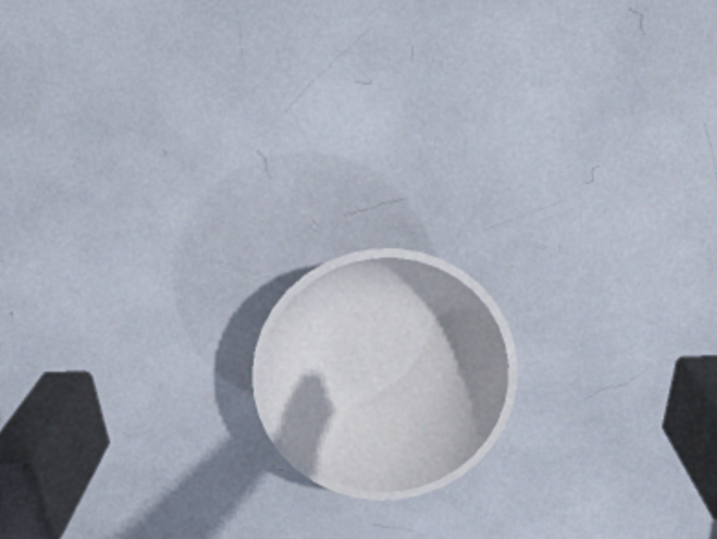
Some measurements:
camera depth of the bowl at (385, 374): 25.6 cm
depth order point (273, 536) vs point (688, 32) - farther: Point (273, 536)
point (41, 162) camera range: 24.5 cm
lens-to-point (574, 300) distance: 25.4 cm
